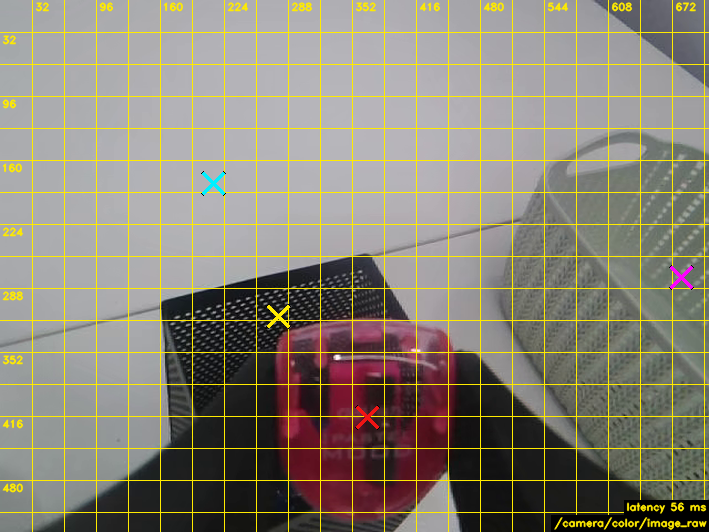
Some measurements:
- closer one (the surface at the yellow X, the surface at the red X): the surface at the red X
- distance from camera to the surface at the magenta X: 35.2 centimetres
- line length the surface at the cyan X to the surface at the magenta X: 30.6 centimetres
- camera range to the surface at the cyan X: 34.9 centimetres
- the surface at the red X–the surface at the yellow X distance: 8.1 centimetres
